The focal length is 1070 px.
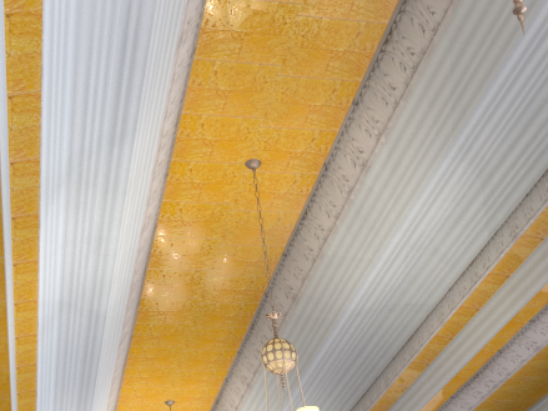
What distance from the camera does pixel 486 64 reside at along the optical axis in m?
5.27

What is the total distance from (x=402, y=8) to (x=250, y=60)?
80cm

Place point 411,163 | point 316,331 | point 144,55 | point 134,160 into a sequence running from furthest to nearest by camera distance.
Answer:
point 316,331 > point 411,163 > point 134,160 > point 144,55

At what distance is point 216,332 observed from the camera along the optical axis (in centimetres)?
869

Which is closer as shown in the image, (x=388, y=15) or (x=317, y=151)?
(x=388, y=15)

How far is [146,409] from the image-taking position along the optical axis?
10040mm

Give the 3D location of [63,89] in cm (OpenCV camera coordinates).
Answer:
(-85, -43, 491)

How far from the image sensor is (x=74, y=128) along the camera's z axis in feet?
17.2

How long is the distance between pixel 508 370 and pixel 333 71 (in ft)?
7.20

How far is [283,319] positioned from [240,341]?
0.90 meters

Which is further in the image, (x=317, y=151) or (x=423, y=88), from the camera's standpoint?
(x=317, y=151)

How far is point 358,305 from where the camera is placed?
24.0 ft

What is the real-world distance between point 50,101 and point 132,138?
1.91ft

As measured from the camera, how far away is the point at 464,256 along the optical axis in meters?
6.49

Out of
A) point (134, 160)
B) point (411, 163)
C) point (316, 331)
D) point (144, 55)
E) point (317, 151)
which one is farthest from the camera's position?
point (316, 331)

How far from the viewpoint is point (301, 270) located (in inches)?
297

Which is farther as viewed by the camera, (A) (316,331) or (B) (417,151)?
(A) (316,331)

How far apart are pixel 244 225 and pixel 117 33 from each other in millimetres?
2619

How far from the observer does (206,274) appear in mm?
7788

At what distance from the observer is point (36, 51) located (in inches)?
168

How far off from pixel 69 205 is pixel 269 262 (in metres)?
2.21

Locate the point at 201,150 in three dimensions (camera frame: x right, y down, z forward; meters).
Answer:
(-0.39, -0.27, 6.47)

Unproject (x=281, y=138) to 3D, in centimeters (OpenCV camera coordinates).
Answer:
(5, -35, 644)
